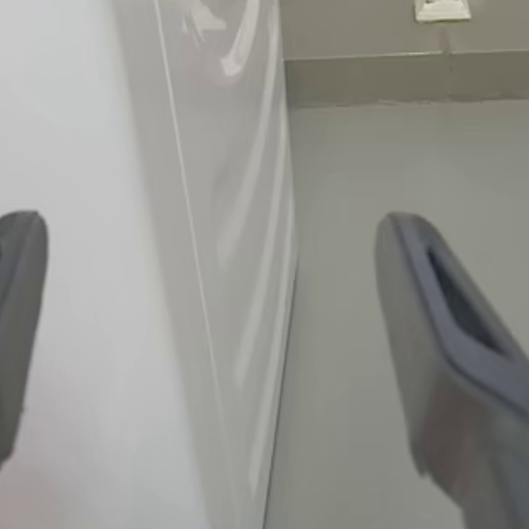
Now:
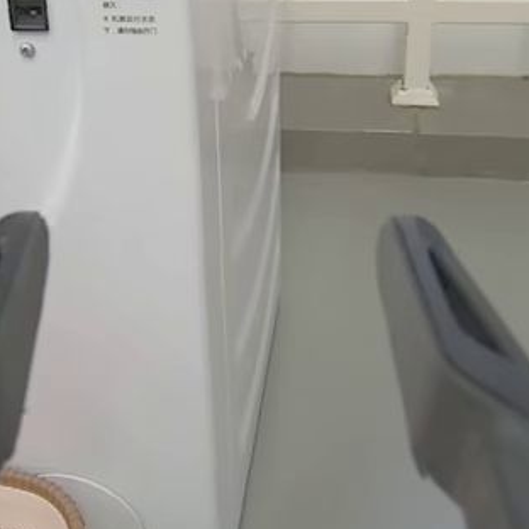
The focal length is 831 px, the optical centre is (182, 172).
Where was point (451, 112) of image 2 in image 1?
[485, 25]
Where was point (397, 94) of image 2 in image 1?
[422, 8]
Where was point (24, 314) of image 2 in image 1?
on the gripper
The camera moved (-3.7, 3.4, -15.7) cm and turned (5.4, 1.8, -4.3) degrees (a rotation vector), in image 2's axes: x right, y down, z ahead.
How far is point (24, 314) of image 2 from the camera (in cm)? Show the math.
Same point in image 1: it moves with the camera, so can't triangulate
Estimated depth ≈ 9.7 cm
